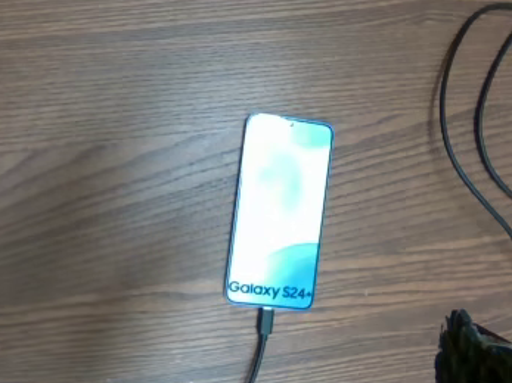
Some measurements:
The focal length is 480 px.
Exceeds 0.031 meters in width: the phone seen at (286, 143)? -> yes
